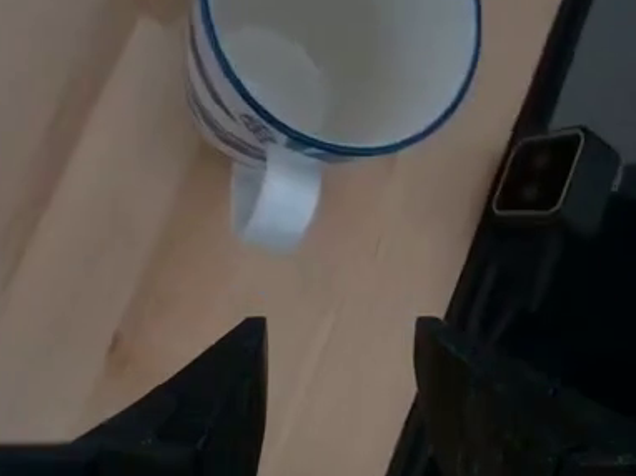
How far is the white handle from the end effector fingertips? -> 6.0 cm
